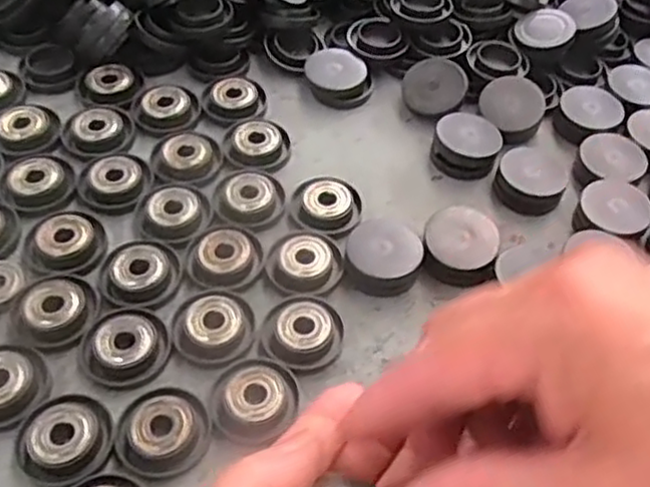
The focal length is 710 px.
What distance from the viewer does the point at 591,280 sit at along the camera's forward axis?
0.156 metres

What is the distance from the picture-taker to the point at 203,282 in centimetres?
30.3

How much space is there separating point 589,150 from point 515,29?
0.301 feet

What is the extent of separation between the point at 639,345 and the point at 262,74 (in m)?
0.286

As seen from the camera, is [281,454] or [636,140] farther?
[636,140]

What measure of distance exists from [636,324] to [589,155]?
0.214m

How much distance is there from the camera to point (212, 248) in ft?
0.999

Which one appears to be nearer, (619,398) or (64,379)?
(619,398)

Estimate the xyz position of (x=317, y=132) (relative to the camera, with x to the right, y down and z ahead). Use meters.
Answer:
(-0.004, -0.056, 0.360)

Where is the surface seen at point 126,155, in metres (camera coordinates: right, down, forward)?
(-0.091, -0.041, 0.336)

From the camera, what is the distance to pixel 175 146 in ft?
1.111

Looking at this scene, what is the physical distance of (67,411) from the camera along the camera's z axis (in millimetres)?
257

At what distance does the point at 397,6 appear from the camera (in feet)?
1.282

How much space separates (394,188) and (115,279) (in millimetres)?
133

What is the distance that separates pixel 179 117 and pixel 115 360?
138 millimetres

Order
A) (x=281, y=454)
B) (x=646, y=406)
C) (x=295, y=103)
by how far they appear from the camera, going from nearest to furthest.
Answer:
(x=646, y=406) < (x=281, y=454) < (x=295, y=103)

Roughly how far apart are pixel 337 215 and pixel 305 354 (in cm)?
7.2

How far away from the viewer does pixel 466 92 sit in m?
0.371

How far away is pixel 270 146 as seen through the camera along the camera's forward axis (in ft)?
1.133

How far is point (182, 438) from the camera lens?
10.14 inches

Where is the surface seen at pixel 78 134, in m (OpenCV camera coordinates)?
(-0.116, -0.051, 0.344)

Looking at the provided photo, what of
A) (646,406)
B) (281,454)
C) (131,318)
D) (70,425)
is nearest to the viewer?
(646,406)

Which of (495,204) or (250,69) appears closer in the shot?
(495,204)
